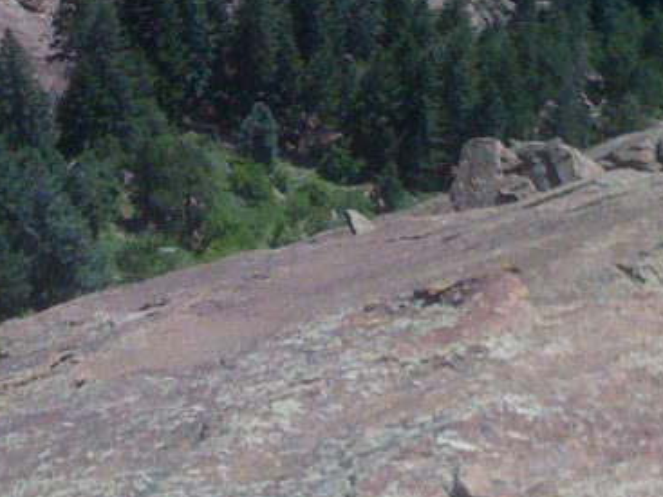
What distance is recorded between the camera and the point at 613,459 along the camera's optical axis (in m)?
6.39

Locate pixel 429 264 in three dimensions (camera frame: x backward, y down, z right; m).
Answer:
(-10.09, 0.13, 0.78)

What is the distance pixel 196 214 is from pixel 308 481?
124 feet

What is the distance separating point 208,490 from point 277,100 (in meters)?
49.4

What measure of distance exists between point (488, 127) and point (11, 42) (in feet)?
64.8

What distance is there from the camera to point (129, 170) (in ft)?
151

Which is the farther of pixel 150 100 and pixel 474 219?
pixel 150 100

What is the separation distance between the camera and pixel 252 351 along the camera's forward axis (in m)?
8.90

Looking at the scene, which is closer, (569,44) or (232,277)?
(232,277)

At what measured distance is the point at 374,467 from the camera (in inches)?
258

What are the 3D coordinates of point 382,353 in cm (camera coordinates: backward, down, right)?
(-813, 68, 33)

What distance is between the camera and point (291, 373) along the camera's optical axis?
8.16 meters

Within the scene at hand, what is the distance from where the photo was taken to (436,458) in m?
6.52

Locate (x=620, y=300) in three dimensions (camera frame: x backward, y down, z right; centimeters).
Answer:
(-837, 35, 191)

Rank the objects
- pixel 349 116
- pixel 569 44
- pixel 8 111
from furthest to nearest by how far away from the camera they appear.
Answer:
pixel 569 44 → pixel 349 116 → pixel 8 111

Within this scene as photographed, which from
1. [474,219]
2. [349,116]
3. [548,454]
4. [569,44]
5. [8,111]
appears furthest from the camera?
[569,44]

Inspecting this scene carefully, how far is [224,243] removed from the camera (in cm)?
4092

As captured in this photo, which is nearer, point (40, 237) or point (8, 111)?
point (40, 237)

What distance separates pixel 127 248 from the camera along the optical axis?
39853 mm

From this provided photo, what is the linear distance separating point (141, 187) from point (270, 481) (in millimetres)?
38369

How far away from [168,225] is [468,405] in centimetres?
3701

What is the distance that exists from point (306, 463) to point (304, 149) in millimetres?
47468

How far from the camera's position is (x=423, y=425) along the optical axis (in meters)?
6.91
